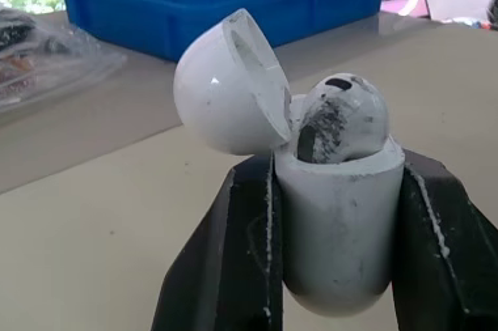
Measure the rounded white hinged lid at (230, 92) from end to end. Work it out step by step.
Actual span ≈ 2.0 cm
Edges: (201, 34), (260, 151)
Span in pixels = √((260 − 201)² + (151 − 34)²) = 131 px
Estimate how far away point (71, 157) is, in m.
0.304
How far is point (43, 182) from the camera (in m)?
0.276
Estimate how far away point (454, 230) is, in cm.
6.7
